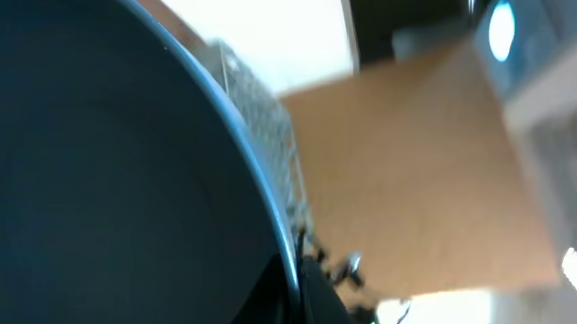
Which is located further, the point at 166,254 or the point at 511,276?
the point at 511,276

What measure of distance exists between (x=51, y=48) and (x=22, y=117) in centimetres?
3.4

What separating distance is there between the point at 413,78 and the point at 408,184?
15.31 inches

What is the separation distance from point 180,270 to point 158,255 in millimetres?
11

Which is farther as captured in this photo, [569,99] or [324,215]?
[569,99]

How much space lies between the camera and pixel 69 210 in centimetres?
12.6

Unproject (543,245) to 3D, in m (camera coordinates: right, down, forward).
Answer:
(0.747, 0.245, 0.881)

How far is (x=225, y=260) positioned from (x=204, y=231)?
0.014 m

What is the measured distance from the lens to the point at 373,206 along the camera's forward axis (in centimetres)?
102.7

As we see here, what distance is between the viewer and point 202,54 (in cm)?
64.3

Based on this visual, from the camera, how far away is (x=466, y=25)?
111.6 centimetres

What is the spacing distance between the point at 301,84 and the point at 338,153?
30.6 cm

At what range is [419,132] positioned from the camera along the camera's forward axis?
3.430 feet

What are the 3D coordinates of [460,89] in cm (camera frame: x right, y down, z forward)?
(59.6, -25.0, 104.6)

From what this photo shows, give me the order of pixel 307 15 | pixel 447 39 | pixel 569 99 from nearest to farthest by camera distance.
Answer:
1. pixel 307 15
2. pixel 447 39
3. pixel 569 99

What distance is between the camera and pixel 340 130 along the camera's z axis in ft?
3.658

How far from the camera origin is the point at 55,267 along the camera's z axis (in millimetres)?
132

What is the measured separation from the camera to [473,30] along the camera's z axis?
1101 millimetres

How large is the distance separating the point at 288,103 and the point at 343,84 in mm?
220

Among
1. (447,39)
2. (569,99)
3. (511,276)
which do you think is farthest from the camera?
(569,99)

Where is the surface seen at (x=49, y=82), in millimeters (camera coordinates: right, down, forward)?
(-90, -30, 114)

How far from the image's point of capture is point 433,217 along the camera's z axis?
3.193ft

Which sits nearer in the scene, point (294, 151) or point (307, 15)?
point (307, 15)
